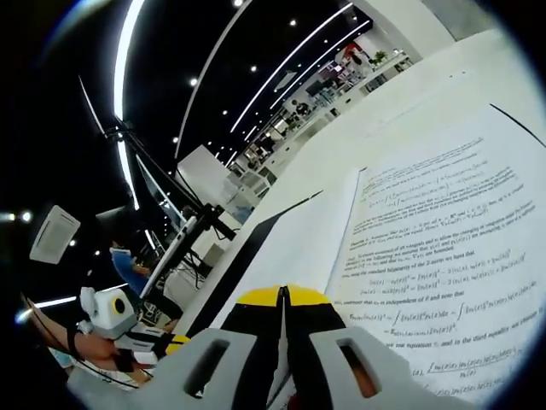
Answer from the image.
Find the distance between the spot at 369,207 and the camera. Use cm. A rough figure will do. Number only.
14
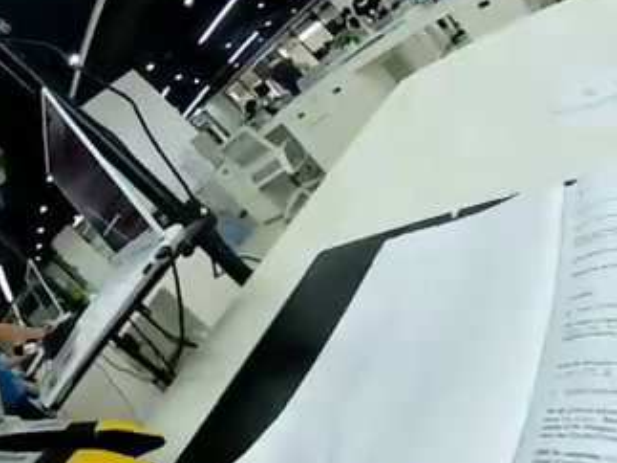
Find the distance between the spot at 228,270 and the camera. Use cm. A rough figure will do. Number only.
65
